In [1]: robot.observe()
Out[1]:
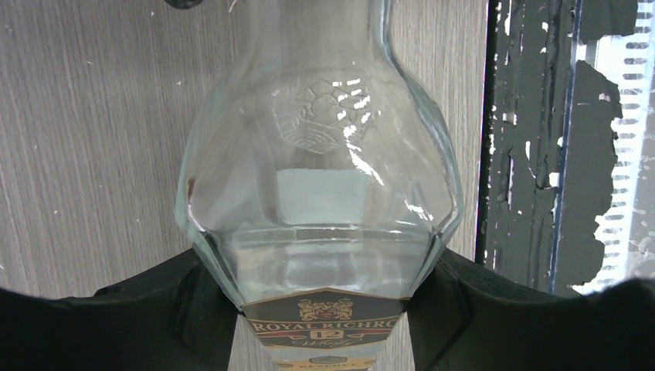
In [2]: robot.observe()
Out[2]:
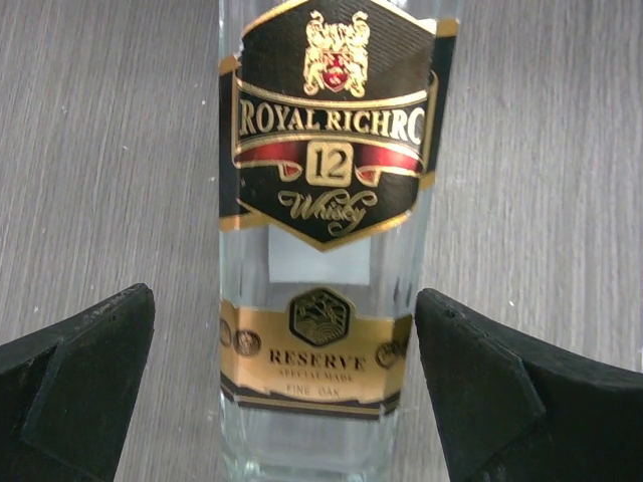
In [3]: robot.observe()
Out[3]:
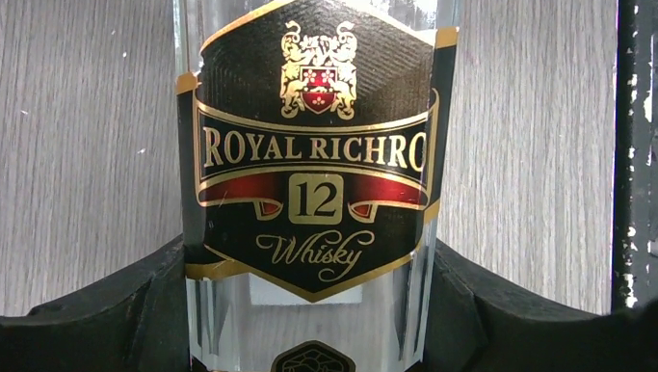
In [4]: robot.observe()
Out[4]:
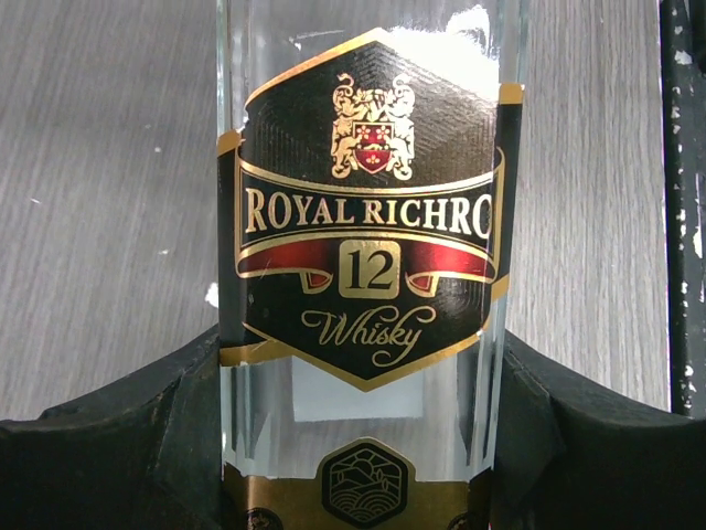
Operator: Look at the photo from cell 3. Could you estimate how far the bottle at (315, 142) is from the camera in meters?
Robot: 0.086 m, roughly.
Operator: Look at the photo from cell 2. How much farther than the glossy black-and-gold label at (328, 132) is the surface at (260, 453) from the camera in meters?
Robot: 0.024 m, approximately.
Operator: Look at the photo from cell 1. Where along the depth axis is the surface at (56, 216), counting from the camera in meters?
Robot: About 0.226 m.
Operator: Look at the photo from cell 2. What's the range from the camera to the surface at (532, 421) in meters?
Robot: Approximately 0.079 m.
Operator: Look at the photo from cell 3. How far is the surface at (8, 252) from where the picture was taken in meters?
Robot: Estimated at 0.176 m.
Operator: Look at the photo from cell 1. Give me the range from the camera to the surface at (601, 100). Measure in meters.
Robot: Its depth is about 0.249 m.
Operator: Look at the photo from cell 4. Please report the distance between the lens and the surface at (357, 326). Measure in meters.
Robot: About 0.092 m from the camera.
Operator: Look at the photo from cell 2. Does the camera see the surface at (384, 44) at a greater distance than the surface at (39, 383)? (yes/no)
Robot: yes
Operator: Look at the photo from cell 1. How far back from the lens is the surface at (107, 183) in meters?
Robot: Somewhere near 0.226 m.
